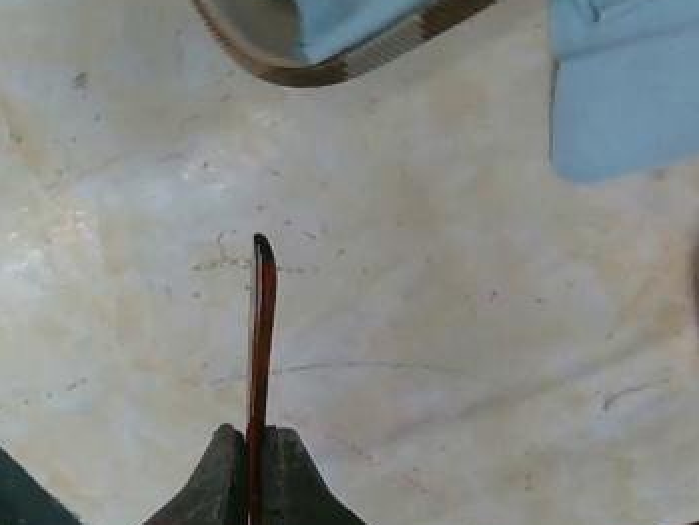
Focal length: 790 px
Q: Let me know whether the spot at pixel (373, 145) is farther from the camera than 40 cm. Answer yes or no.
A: No
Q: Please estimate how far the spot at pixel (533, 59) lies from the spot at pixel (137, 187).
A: 11.3 cm or so.
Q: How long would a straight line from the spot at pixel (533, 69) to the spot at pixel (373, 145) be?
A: Around 4.8 cm.
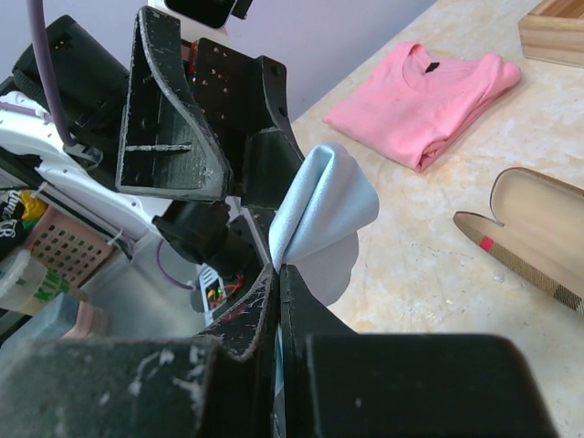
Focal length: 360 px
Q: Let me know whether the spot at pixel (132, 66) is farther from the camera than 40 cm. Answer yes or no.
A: No
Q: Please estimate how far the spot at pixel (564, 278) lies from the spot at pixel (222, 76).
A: 31.1 cm or so.
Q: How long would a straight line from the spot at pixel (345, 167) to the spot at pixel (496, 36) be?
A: Around 53.4 cm.
